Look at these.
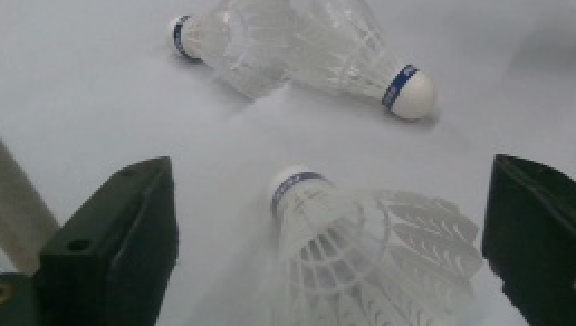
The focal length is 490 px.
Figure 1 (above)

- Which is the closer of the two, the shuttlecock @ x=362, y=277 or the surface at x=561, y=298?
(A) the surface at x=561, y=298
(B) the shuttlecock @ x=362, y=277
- A
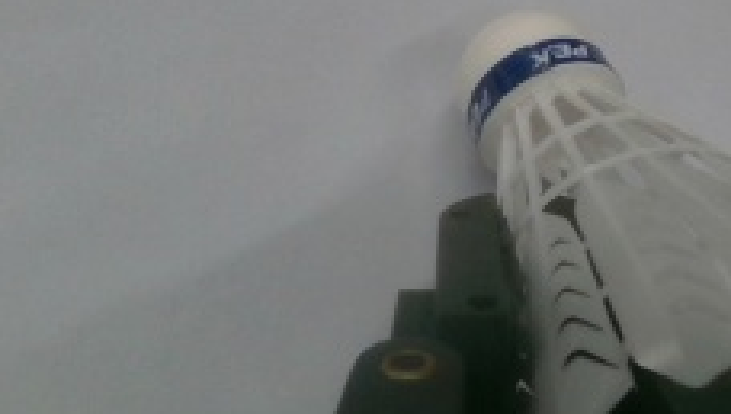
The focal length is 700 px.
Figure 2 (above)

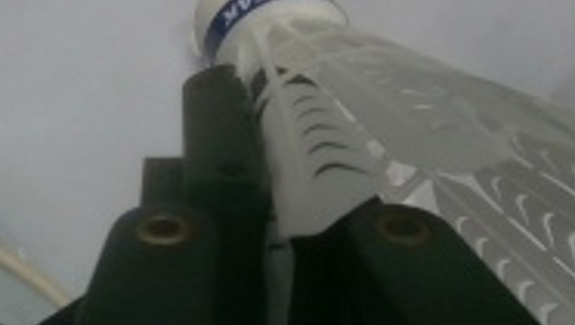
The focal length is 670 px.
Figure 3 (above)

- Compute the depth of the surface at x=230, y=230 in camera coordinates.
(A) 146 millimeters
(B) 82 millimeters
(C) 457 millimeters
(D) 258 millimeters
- B
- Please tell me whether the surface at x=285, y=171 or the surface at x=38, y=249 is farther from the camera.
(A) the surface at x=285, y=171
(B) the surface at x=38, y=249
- B
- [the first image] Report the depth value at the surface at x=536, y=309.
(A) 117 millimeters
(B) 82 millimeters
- B
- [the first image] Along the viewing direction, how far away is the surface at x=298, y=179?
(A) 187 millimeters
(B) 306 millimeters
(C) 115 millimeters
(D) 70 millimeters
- A
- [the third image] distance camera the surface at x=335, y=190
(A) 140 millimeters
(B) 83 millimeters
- B
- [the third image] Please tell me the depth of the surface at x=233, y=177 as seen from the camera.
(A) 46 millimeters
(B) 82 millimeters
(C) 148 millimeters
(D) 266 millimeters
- B
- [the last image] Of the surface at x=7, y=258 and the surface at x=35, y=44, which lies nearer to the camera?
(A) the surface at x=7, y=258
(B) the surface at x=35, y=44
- A
